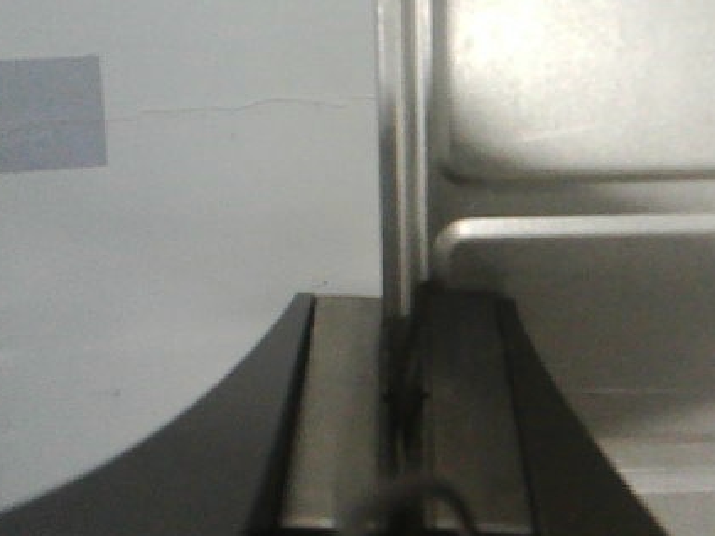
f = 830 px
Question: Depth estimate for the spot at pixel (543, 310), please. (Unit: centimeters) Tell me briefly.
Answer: 12.4 centimeters or so.

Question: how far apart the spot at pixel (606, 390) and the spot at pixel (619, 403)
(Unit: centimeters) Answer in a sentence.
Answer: My estimate is 0.3 centimeters.

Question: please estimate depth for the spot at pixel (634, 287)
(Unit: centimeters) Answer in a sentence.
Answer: The depth is 12.3 centimeters.

